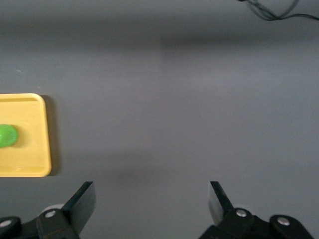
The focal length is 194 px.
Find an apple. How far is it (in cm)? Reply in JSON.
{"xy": [7, 135], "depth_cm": 58.5}
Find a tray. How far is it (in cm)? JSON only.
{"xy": [29, 159], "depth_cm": 63.3}
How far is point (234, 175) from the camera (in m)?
0.588
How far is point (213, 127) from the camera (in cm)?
57.8
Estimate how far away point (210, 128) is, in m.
0.579
